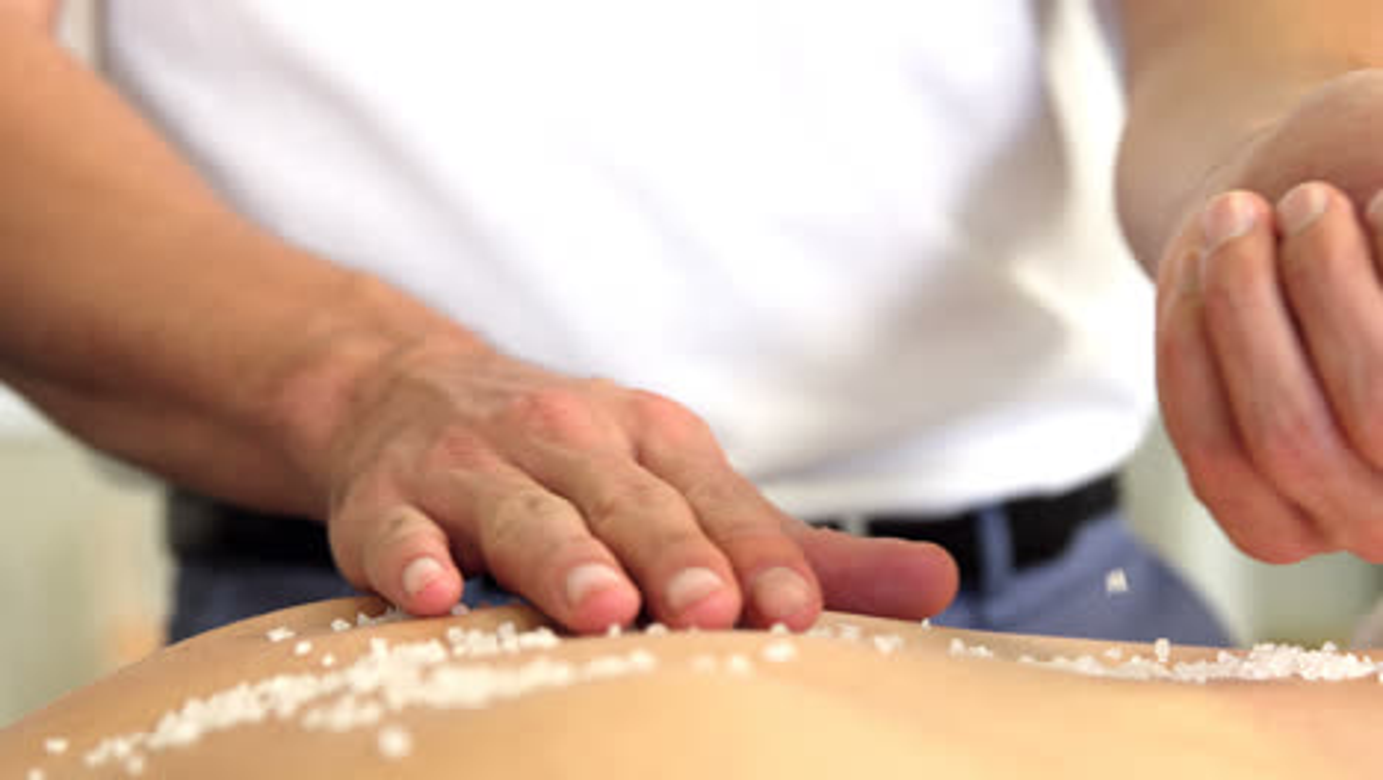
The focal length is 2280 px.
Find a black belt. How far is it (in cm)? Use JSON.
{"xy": [950, 530], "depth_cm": 97.1}
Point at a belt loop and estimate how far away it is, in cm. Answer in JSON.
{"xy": [994, 548], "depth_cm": 96.6}
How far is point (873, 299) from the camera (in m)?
0.990
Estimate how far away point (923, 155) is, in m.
0.986
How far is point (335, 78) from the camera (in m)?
0.953
